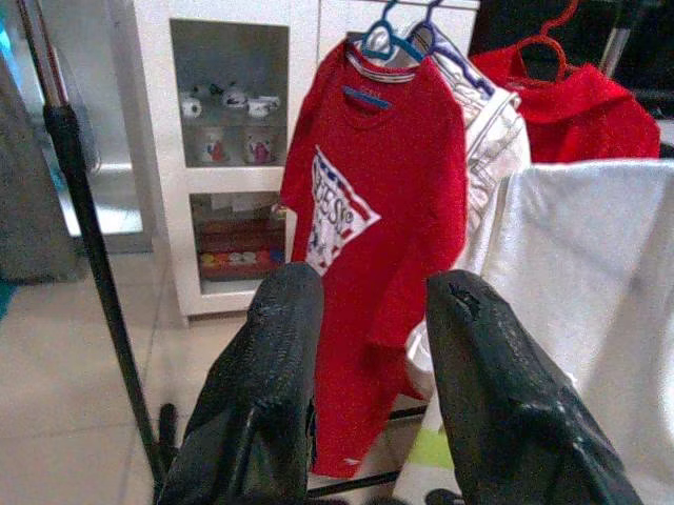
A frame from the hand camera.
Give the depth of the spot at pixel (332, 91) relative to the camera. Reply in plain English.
Relative to the camera, the spot at pixel (332, 91) sits at a depth of 23.5 inches.
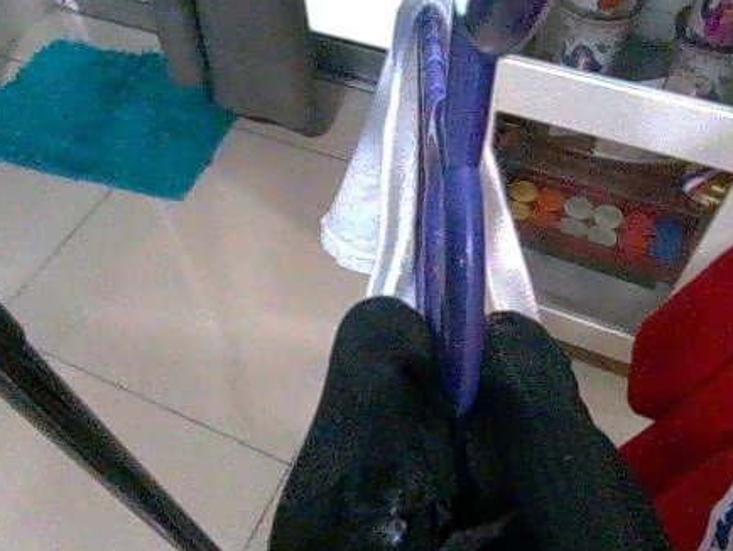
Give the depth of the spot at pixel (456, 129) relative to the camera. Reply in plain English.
Relative to the camera, the spot at pixel (456, 129) sits at a depth of 3.0 inches.
